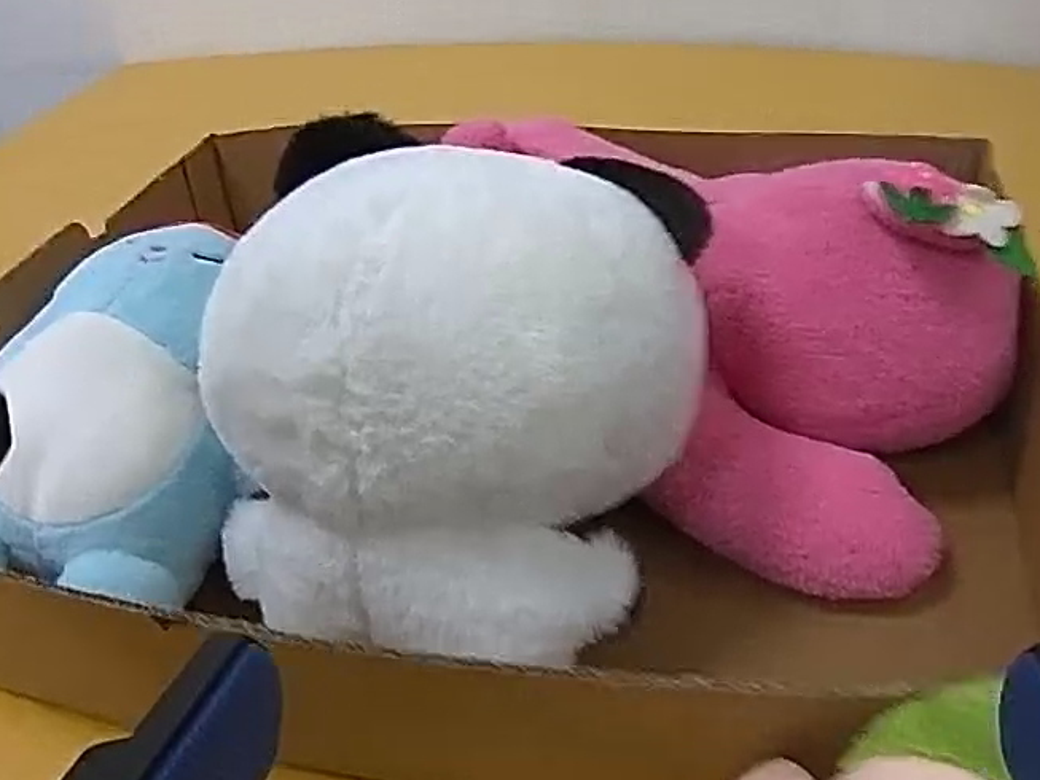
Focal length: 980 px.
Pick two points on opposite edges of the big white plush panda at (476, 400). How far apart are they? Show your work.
True size ≈ 14.9 cm
Edge pixels: (205, 350), (685, 440)
Size in pixels = √((685 − 205)² + (440 − 350)²) = 488 px
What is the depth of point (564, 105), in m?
0.815
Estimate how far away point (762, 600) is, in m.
0.351
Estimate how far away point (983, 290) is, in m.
0.354
